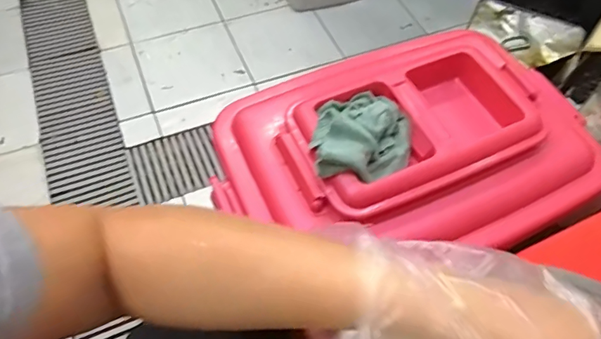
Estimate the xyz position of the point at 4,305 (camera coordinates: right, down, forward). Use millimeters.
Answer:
(-125, 57, 200)

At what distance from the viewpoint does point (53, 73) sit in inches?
54.98

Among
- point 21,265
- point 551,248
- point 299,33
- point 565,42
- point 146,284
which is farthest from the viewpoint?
point 299,33

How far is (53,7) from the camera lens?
157.0 cm

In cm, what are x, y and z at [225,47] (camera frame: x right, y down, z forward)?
(-23.4, -38.0, 146.9)

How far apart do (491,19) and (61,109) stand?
1.145 meters

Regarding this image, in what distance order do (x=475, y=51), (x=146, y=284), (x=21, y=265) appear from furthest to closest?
(x=475, y=51) → (x=146, y=284) → (x=21, y=265)

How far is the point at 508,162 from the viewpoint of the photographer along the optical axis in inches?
21.89

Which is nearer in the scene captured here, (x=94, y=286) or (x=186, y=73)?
(x=94, y=286)

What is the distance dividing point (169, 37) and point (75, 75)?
11.97 inches

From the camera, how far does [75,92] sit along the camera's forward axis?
1.351 meters

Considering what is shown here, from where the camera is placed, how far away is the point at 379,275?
232 mm

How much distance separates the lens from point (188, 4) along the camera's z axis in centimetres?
159.1

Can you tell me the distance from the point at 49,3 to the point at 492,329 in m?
1.753

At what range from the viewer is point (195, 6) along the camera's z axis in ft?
5.191

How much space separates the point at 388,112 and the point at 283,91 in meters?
0.150

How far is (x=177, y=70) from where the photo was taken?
1.391m

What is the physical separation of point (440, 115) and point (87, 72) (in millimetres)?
1155

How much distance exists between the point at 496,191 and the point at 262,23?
1158 mm

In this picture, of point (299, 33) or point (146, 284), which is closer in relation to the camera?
point (146, 284)

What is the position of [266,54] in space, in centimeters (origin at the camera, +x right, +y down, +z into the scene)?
(-10.4, -35.4, 145.3)

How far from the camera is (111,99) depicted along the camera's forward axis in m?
1.349

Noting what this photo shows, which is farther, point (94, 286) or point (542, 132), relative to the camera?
point (542, 132)
